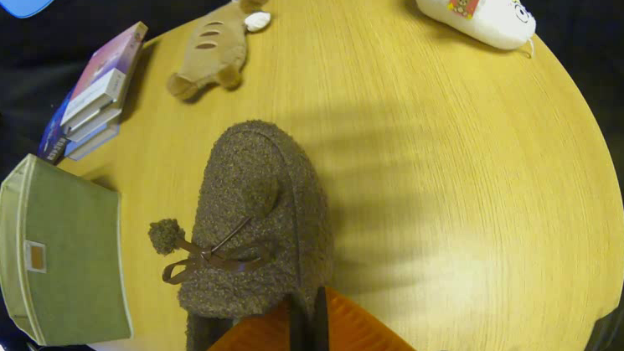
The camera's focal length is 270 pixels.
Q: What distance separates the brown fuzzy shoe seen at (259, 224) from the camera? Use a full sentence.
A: Measured from the camera, the brown fuzzy shoe seen at (259, 224) is 0.13m away.
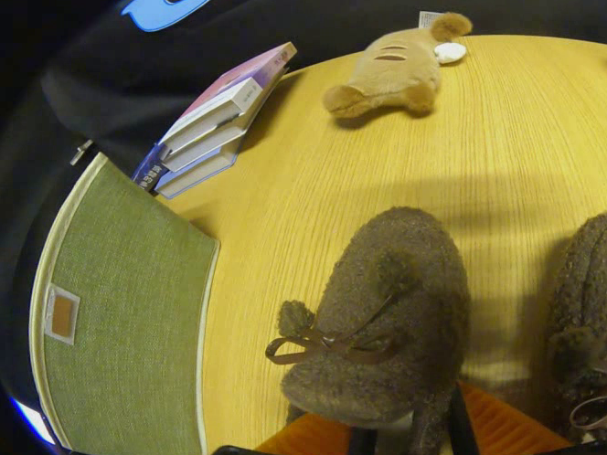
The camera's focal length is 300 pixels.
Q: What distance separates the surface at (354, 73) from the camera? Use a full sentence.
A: Measured from the camera, the surface at (354, 73) is 0.30m away.
